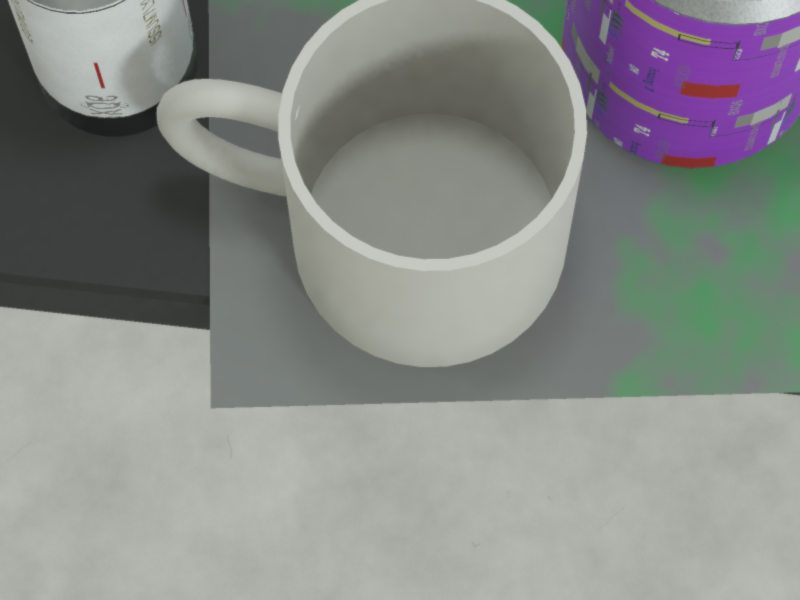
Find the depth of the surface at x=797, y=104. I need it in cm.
Roughly 69.8 cm from the viewpoint.
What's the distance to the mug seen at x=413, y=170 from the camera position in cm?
Depth: 71.4 cm.
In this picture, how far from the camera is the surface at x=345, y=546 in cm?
The depth is 152.9 cm.
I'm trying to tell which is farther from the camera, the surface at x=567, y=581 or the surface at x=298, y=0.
The surface at x=567, y=581 is further away.
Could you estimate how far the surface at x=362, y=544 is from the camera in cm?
Looks like 152.9 cm.
